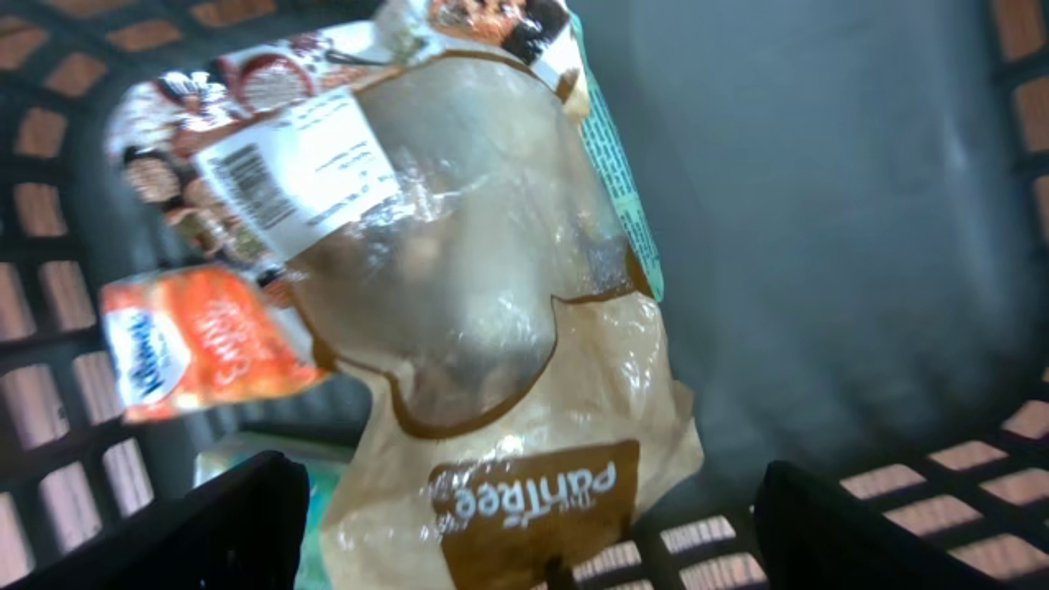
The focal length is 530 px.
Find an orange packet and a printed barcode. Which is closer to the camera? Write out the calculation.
Orange packet: pixel (205, 358), depth ≈ 19.0 cm
Printed barcode: pixel (264, 202), depth ≈ 15.5 cm
Compare the depths: 15.5 < 19.0
Closer: printed barcode
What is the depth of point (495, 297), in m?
0.168
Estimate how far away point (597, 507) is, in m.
0.180
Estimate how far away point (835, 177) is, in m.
0.217
